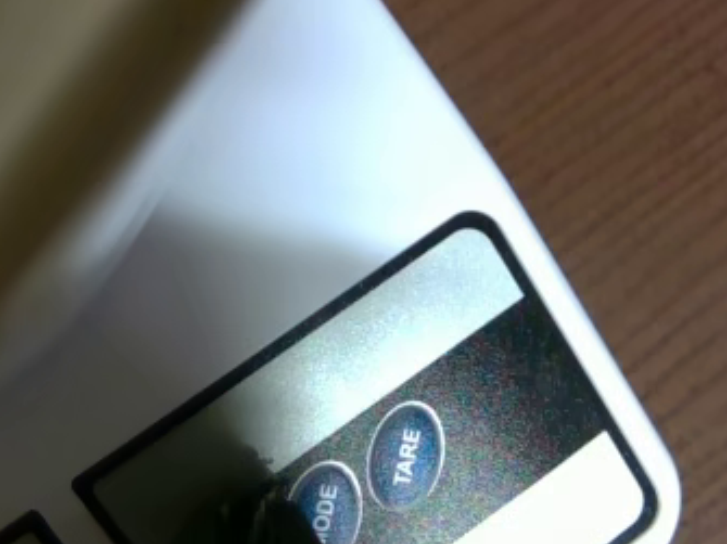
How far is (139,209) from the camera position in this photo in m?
0.091

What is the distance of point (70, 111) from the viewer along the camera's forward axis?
95 mm

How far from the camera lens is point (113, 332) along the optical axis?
8.9 centimetres

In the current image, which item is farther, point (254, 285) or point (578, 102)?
point (578, 102)

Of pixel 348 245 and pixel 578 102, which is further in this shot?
pixel 578 102

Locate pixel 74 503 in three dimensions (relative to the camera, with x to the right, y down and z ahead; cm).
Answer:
(-3.7, 3.0, 8.6)

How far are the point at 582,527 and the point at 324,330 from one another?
0.159ft

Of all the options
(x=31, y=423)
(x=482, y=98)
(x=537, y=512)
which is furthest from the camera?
(x=482, y=98)

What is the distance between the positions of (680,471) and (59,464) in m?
0.103

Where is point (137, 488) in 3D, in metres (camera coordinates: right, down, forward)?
(-0.030, 0.029, 0.089)

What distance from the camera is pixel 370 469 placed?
0.098 metres

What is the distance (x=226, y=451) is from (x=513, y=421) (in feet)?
0.135

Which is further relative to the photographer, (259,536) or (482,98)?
(482,98)

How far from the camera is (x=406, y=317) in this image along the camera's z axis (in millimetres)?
100

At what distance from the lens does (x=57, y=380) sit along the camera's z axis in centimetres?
8.6

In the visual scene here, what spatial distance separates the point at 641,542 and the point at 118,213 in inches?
3.55

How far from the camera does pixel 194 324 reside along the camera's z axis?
9.1cm

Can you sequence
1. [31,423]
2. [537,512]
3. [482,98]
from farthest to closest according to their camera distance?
[482,98] > [537,512] > [31,423]

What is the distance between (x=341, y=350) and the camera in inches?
3.81

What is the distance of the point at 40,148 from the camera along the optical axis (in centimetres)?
9.3

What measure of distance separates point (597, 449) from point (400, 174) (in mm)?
49

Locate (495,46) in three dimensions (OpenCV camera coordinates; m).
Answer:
(0.022, -0.039, 0.130)

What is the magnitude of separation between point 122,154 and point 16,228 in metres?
0.018
